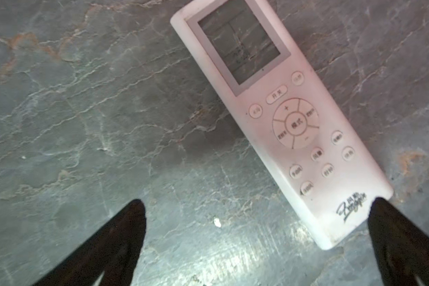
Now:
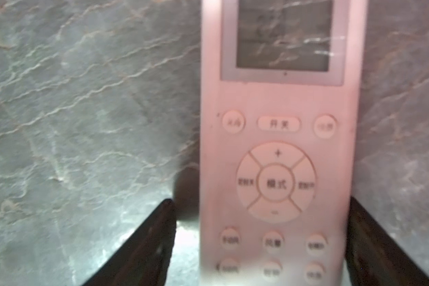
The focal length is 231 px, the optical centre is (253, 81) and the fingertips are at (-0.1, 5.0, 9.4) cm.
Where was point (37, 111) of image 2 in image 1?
[91, 102]
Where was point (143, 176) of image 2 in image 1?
[164, 140]
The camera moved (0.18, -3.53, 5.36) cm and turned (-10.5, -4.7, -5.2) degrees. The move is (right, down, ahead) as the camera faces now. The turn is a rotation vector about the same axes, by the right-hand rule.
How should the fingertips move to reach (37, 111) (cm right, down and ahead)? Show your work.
In image 1: (91, 102)
Lens distortion: small
Corrected for the turn = (91, 102) rotated by (10.5, 4.7, 5.2) degrees = (118, 46)
Shift in x = 118 - 37 = 81 px
Pixels from centre = 118 - 253 = -135 px
Depth = (focal length * move right - pixels from centre * move ahead) / shift = (231 * 0.18 - (-135) * 5.36) / 81 = (41.58 - (-723.6)) / 81 = 765.18 / 81 = 9.4 cm
Right of the camera = (x - centre x) * depth / focal length = (37 - 253) * 9.4 / 231 = -8.8 cm
Down from the camera = (y - centre y) * depth / focal length = (111 - 81) * 9.4 / 231 = 1.2 cm
Offset = (right, down, depth) - fingertips = (-8.8, 1.2, 9.4) - (-0.1, 5.0, 9.4) = (-8.7, -3.8, 0.0) cm
Would the fingertips close on that exact spot? no
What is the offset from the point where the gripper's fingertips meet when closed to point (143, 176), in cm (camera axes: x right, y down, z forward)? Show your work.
In image 1: (164, 140)
Lens distortion: small
Corrected for the turn = (164, 140) rotated by (10.5, 4.7, 5.2) degrees = (184, 89)
Shift in y = 89 - 176 = -87 px
Pixels from centre = 89 - 81 = 8 px
Depth = (focal length * move down - pixels from centre * move ahead) / shift = (231 * (-3.53) - 8 * 5.36) / (-87) = (-815.43 - 42.88) / (-87) = -858.31 / (-87) = 9.9 cm
Right of the camera ~ -4.7 cm
Down from the camera ~ 3.8 cm
Offset = (right, down, depth) - fingertips = (-4.7, 3.8, 9.9) - (-0.1, 5.0, 9.4) = (-4.6, -1.2, 0.5) cm
Would the fingertips close on that exact spot? maybe
